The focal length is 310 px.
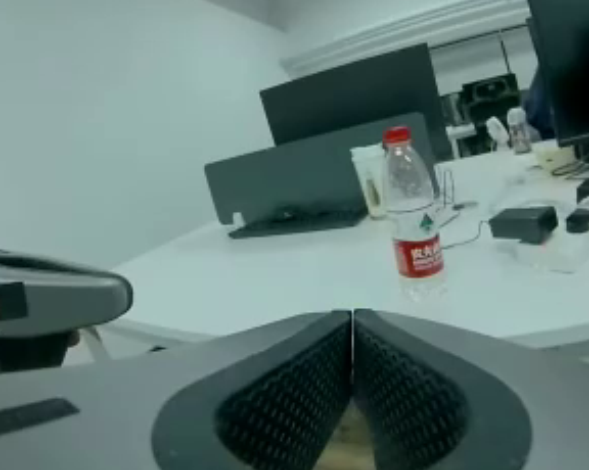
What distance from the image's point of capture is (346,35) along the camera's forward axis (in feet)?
9.271

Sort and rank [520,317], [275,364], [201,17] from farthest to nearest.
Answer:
[201,17] → [520,317] → [275,364]

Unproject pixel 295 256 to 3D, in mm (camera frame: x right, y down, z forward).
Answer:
(2, 48, 715)

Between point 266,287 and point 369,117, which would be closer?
point 266,287

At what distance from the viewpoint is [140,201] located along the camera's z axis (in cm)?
184.0

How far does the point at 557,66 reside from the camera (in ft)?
1.355

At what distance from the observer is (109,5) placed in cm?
156.9

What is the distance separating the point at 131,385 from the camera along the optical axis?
7.1 centimetres

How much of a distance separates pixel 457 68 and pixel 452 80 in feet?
0.503

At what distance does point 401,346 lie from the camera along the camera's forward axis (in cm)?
8.8

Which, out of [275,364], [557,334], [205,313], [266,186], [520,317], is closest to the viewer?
[275,364]

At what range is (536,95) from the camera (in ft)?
3.273

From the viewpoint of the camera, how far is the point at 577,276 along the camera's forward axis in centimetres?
29.2

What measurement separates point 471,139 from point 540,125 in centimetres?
189.0

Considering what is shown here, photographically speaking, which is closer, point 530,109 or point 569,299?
point 569,299

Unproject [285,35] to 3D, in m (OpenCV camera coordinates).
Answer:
(-0.197, -2.344, 3.231)

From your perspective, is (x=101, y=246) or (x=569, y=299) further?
(x=101, y=246)

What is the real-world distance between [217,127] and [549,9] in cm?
232.9

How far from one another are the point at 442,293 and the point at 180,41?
2513 mm

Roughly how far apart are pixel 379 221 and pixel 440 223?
175mm

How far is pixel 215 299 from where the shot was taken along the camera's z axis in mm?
603

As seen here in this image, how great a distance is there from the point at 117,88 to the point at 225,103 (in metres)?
0.950

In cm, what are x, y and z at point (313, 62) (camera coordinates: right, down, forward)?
(16.1, -191.8, 311.8)
